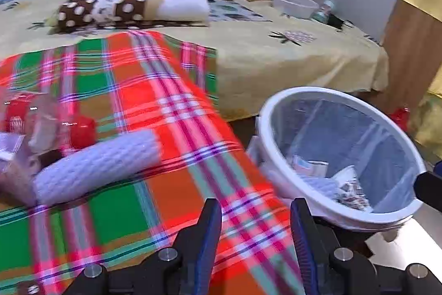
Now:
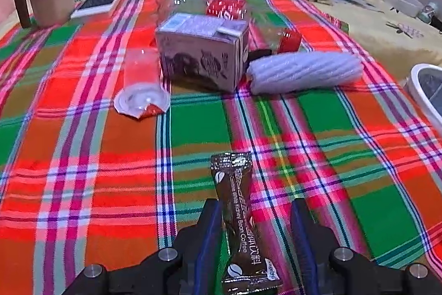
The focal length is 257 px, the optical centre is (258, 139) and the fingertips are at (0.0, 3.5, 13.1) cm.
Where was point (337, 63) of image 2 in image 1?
[122, 153]
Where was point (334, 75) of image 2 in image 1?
[123, 168]
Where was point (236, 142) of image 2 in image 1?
[34, 266]
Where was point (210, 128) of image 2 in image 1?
[17, 251]
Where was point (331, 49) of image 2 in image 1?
[149, 114]
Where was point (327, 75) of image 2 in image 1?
[113, 170]
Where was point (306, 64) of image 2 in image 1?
[86, 165]
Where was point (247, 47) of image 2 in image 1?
[34, 157]
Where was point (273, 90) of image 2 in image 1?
[64, 200]
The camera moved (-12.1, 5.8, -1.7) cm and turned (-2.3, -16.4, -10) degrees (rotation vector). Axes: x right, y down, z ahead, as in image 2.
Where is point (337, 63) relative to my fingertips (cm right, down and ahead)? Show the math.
In image 1: (122, 153)
Lens distortion: too large to triangulate
Estimated depth ≈ 21.3 cm
Right of the camera ≈ 6.9 cm
Down from the camera ≈ -6.7 cm
From the fingertips = (right, down, depth) − fingertips = (6.9, -6.7, 21.3) − (0.0, 3.5, 13.1) = (6.9, -10.2, 8.2) cm
Would the fingertips close on that exact spot? no
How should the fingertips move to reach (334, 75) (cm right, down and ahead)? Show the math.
In image 1: (123, 168)
Lens distortion: too large to triangulate
Estimated depth ≈ 21.8 cm
Right of the camera ≈ 6.8 cm
Down from the camera ≈ -5.7 cm
From the fingertips = (right, down, depth) − fingertips = (6.8, -5.7, 21.8) − (0.0, 3.5, 13.1) = (6.8, -9.2, 8.7) cm
Would the fingertips close on that exact spot? no
